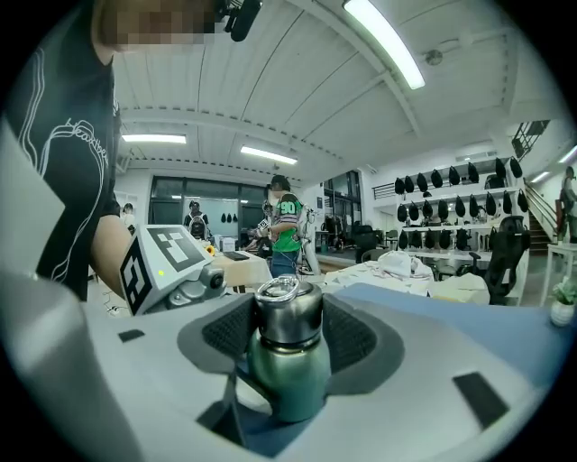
**Question:** how far pixel <342, 224> from the lid near <288, 311>
(Unit: feet) Number only.
**Answer:** 18.7

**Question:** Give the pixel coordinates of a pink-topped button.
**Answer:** Pink-topped button not found

**Question:** Let me know the depth of pixel <224, 178>. (Unit: feet) Number only.
**Answer:** 11.9

**Question:** camera to pixel <302, 171> distance pls
(Unit: feet) Number only.
**Answer:** 12.8

